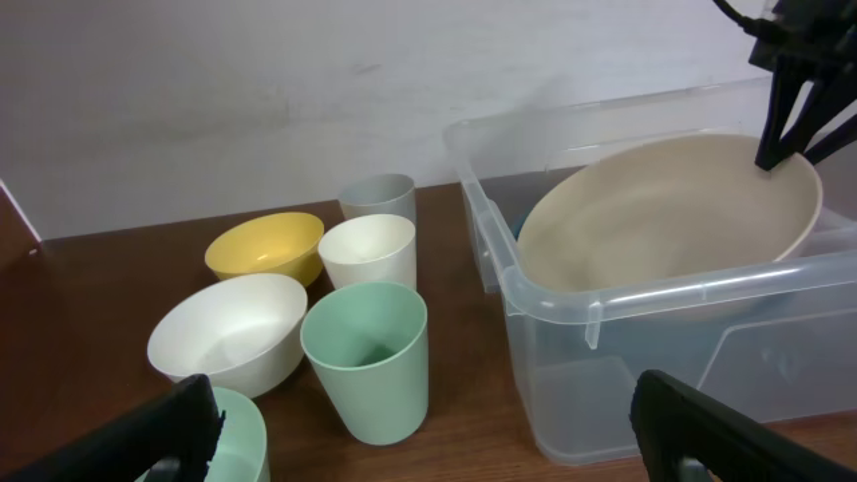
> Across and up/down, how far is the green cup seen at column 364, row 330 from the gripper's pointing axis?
left by 1.7 inches, down by 4.4 inches
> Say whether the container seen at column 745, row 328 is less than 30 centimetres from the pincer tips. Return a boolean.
true
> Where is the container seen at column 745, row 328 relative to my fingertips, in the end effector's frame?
right by 5.5 inches, down by 1.8 inches, forward by 3.3 inches
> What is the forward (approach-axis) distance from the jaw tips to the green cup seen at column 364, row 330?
around 6.6 inches
